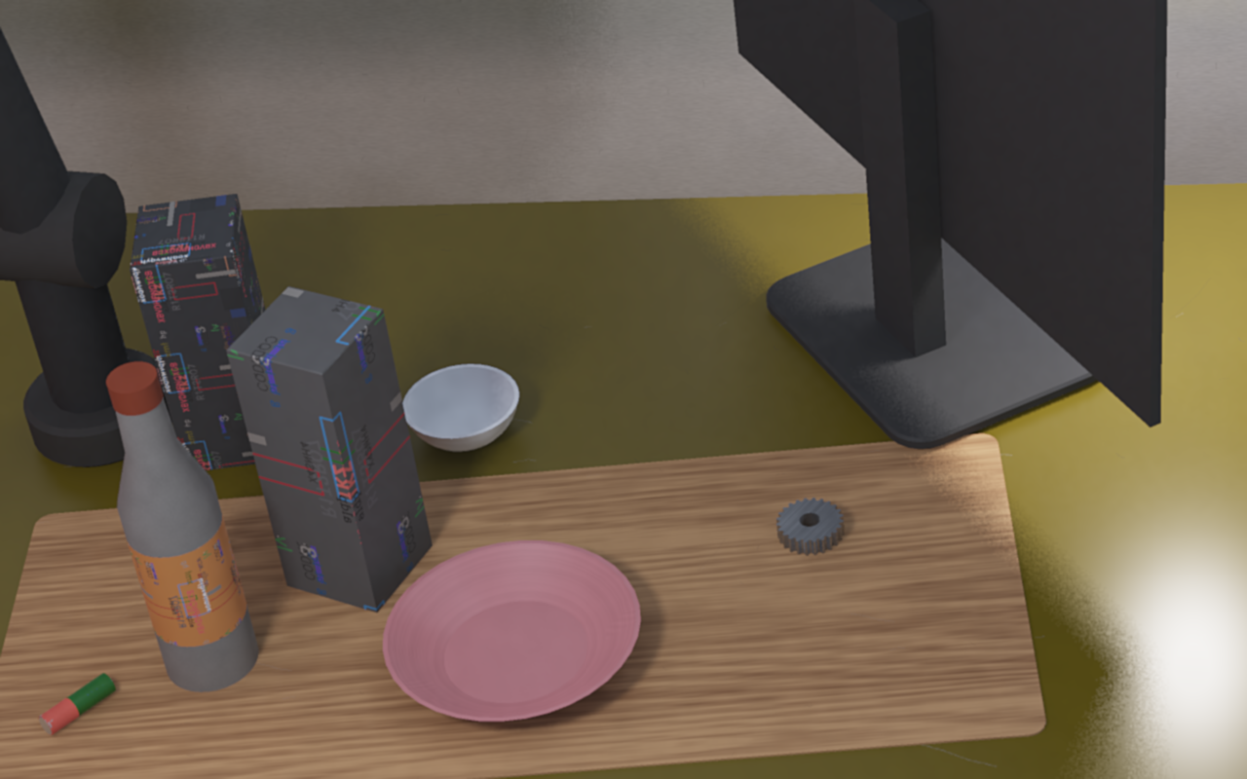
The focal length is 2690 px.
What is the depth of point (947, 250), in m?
1.96
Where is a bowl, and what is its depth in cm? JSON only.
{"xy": [461, 406], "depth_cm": 189.1}
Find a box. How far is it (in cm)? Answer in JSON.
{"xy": [331, 446], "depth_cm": 165.4}
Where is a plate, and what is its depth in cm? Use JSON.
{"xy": [511, 630], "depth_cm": 170.6}
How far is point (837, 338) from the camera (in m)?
1.90
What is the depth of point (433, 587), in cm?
172.2
